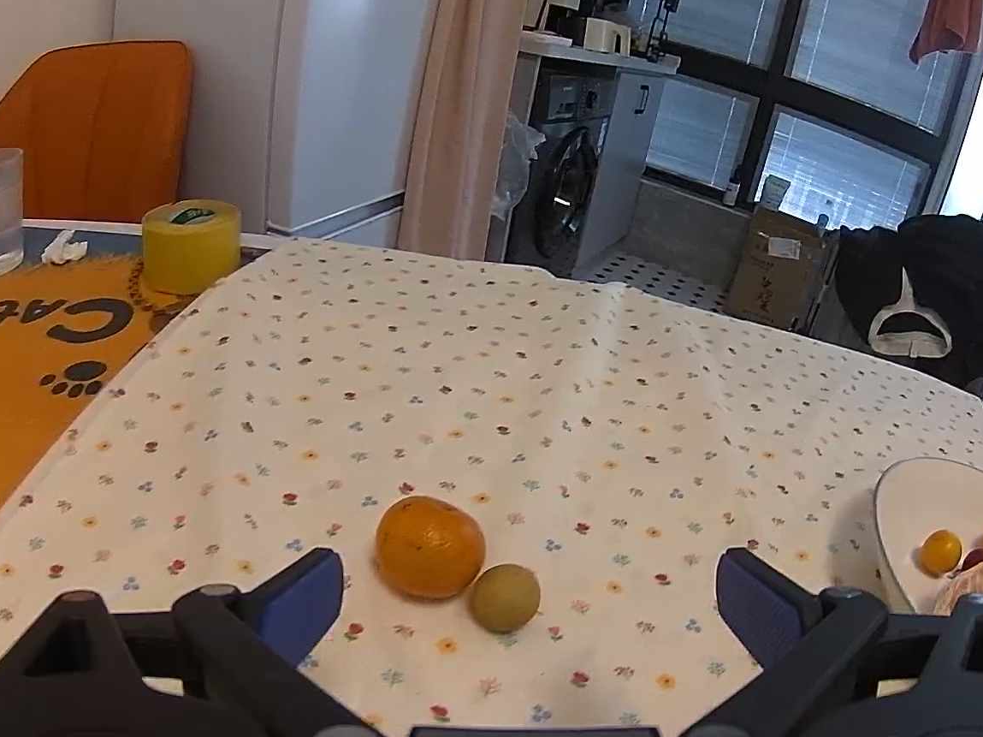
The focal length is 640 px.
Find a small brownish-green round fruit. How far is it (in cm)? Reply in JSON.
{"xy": [506, 597], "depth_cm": 23.8}
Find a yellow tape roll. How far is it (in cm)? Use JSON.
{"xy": [191, 245], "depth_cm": 40.4}
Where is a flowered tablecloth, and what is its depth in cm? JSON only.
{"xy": [497, 390], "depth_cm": 38.8}
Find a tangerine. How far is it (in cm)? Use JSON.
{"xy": [430, 549], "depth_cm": 23.3}
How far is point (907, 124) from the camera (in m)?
2.176
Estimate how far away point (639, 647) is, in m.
0.249
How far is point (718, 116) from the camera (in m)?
2.570
